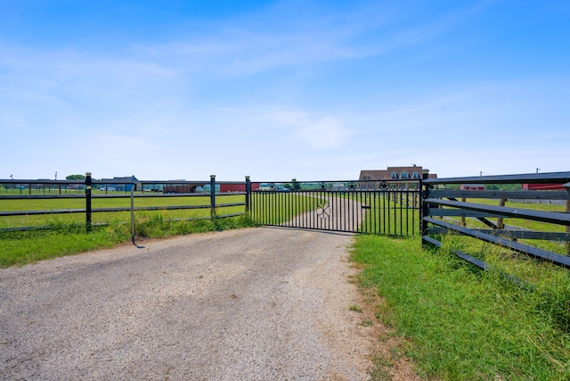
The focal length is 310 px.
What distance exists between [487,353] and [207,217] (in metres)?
8.99

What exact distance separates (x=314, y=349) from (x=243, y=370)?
72 centimetres

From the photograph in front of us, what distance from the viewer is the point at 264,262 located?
609cm

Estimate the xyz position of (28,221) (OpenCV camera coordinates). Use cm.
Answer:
(-719, 87, 855)

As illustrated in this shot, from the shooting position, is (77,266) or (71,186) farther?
(71,186)

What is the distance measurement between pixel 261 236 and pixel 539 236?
6534 mm

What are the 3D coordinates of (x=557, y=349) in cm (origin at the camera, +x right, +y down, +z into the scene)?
(240, 140, 269)

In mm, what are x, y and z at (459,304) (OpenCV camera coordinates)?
(2079, 1361, 3648)

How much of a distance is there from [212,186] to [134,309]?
7.38m

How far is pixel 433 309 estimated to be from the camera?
3504 millimetres

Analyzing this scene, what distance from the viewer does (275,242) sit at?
27.0ft

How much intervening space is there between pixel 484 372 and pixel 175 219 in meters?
8.73

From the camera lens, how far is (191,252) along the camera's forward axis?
6.96 m

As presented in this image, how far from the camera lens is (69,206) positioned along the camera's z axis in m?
26.1

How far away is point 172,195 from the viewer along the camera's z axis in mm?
10461

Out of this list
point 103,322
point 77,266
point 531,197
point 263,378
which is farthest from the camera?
point 77,266

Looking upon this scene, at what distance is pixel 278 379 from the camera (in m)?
2.47

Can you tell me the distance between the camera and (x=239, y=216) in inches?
458

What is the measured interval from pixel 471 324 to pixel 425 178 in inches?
174

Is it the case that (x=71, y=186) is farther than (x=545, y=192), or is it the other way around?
(x=71, y=186)

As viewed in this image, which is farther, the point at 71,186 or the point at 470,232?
the point at 71,186

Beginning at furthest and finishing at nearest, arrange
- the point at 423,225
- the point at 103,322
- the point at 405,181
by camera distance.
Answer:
the point at 405,181, the point at 423,225, the point at 103,322

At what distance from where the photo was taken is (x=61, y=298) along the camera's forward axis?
13.6 ft
